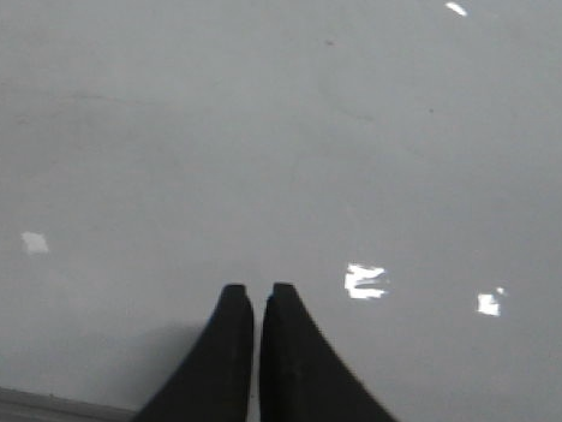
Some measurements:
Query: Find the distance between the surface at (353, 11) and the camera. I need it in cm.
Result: 15.1
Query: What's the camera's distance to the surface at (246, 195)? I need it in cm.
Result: 15.1
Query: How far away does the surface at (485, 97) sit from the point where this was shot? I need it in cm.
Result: 14.9
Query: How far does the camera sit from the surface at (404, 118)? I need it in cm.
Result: 15.0
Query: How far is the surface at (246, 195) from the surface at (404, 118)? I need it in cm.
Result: 4.5
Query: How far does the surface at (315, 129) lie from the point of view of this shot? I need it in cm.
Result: 15.1
